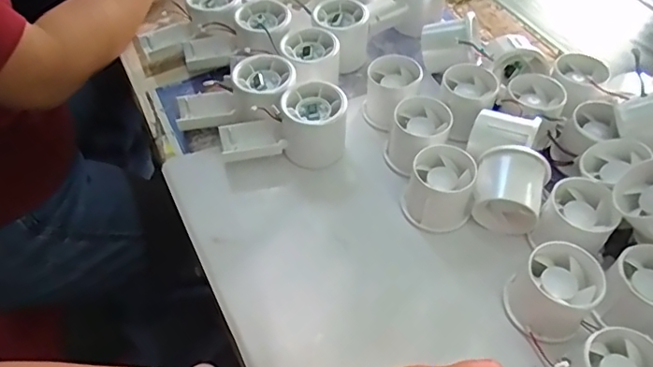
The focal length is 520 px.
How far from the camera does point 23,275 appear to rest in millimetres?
631

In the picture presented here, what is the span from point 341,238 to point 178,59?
0.28 m

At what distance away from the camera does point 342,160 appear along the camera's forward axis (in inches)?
19.03

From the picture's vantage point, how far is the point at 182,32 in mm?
571

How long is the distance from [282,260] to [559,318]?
0.21m

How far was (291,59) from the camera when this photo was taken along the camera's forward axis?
49.6cm

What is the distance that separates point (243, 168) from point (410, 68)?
0.19 metres

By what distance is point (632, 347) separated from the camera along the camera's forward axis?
0.33 meters

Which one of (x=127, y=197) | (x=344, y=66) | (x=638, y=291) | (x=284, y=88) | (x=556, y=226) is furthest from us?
(x=127, y=197)

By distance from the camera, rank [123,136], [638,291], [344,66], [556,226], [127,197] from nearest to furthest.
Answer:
[638,291] → [556,226] → [344,66] → [127,197] → [123,136]

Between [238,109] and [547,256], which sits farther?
[238,109]

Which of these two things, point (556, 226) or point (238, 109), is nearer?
point (556, 226)

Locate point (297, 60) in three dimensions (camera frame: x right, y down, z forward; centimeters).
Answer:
(-2.8, -11.8, 49.9)

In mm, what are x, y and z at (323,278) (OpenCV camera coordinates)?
(-3, 76, 417)

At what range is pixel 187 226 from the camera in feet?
1.44

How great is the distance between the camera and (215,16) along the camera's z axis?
0.55 meters

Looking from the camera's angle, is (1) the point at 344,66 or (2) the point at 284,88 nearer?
(2) the point at 284,88

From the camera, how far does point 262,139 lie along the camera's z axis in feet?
1.58

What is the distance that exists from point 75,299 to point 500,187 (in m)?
0.57

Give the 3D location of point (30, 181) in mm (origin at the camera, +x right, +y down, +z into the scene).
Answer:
(-376, -3, 663)

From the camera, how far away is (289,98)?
460 millimetres

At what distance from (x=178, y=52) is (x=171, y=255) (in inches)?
12.95

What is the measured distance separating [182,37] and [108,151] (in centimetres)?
46.4
